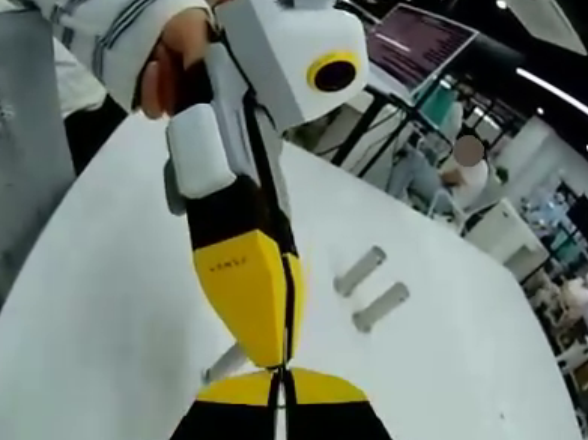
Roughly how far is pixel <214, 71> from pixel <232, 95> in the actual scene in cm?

1.3 centimeters

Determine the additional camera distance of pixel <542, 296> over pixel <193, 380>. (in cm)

295.8 centimeters

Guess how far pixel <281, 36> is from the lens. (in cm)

12.4 centimeters

